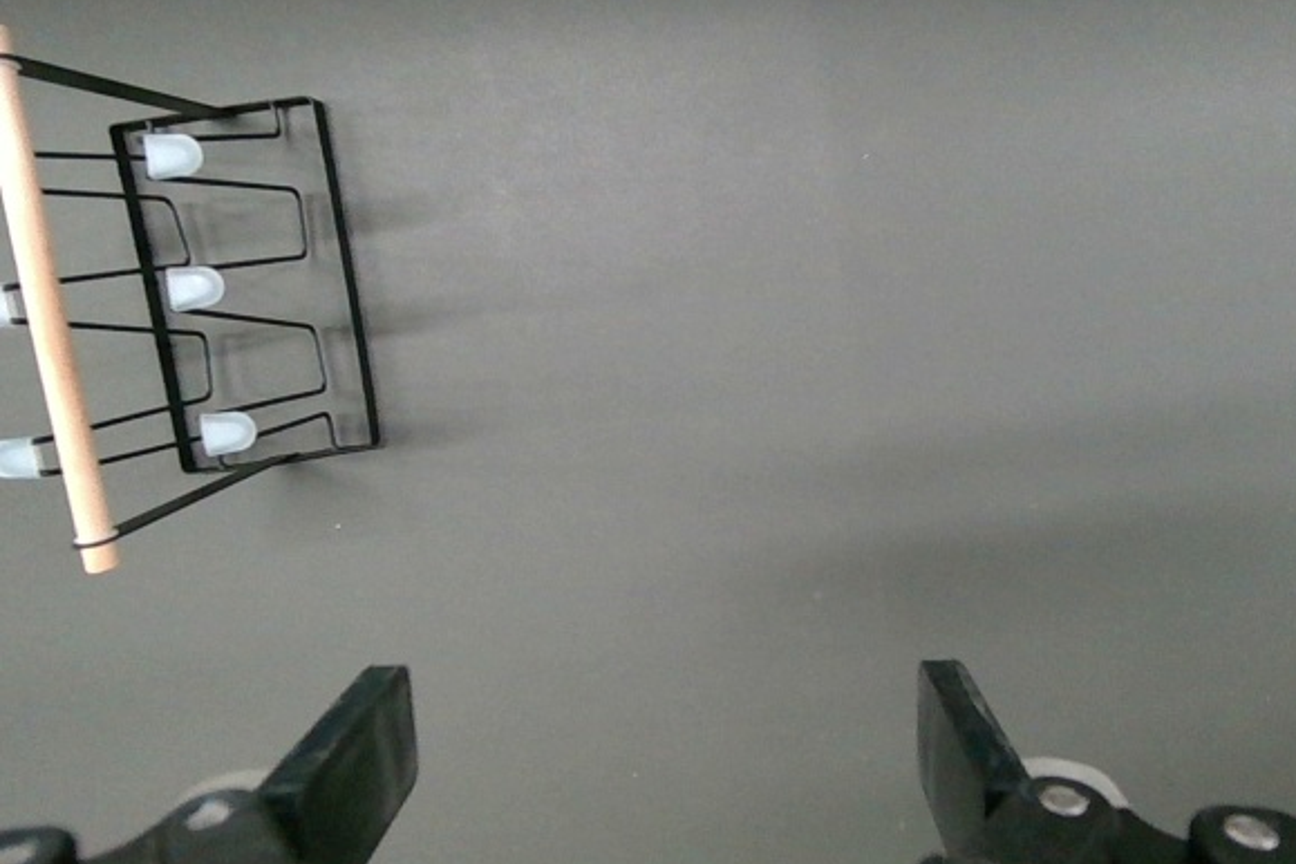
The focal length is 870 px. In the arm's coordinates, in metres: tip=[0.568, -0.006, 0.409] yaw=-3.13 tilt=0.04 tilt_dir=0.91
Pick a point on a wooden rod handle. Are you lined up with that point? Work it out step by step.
Wooden rod handle: pixel (23, 193)
Going straight down, the gripper lands at: (722, 415)
Gap right in the picture ≈ -0.307 m
Gap up in the picture ≈ 0.132 m
Picture right, in the arm's axes = (cos(yaw), sin(yaw)) = (cos(-3.13), sin(-3.13)) = (-1.000, -0.012)
Picture up, in the arm's axes = (-sin(yaw), cos(yaw)) = (0.012, -1.000)
Move = gap right * picture right + gap up * picture up = -0.307 * (-1.000, -0.012) + 0.132 * (0.012, -1.000) = (0.309, -0.128) m
New position = tip + move = (0.568, -0.006) + (0.309, -0.128) = (0.877, -0.134) m
Length of the move = sqrt(0.309^2 + (-0.128)^2) = 0.334 m
Lined up (within 0.02 m)? 0.334 >= 0.02, so no
